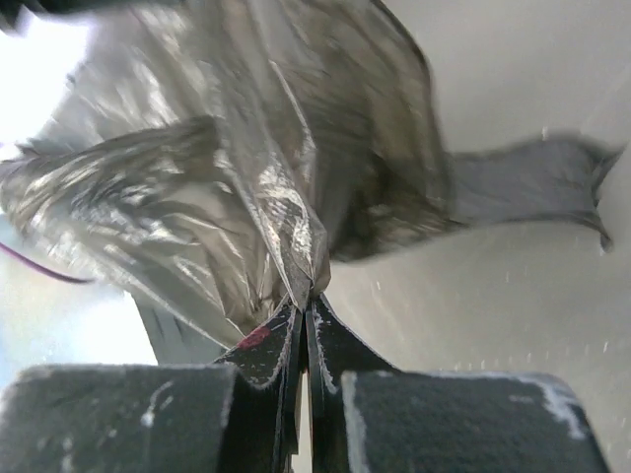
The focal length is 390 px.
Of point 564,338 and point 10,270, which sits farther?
point 10,270

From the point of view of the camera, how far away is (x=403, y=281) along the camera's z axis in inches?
15.51

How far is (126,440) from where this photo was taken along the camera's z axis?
0.097 feet

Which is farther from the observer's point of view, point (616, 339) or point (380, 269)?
point (380, 269)

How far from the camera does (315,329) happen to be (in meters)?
0.10

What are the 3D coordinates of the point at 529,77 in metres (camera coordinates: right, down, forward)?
(0.205, -0.155, 0.366)

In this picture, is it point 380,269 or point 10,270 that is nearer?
point 380,269

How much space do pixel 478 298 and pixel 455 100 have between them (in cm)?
20.0

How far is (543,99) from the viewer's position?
1.176 feet

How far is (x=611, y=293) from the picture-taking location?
0.32 m

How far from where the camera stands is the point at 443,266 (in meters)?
0.38

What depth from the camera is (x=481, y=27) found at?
0.39 m

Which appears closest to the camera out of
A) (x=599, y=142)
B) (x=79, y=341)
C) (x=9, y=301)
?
(x=599, y=142)

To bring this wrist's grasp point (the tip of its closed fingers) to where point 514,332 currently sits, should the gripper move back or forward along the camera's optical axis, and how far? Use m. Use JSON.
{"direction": "forward", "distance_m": 0.198}

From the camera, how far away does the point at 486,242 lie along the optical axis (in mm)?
365

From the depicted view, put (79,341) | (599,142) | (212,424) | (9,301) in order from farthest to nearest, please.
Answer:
(9,301) → (79,341) → (599,142) → (212,424)

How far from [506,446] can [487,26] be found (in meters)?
0.46

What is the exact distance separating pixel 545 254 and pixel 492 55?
0.668 feet

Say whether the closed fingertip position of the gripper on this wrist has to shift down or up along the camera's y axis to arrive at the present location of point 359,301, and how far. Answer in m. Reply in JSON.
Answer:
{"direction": "down", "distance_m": 0.045}

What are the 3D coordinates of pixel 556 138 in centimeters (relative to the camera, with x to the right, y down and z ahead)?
(22.1, -9.3, 35.0)

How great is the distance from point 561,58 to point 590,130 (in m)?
0.07

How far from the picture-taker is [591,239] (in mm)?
331

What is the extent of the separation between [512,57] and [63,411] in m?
0.45

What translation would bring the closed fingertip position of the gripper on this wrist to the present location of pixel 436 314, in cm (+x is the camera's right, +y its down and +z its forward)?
(12.2, 5.3, 22.8)

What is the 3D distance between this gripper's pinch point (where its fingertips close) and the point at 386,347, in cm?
27.1

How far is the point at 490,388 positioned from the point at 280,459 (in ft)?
0.15

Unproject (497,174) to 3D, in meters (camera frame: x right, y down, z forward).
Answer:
(0.173, -0.062, 0.366)
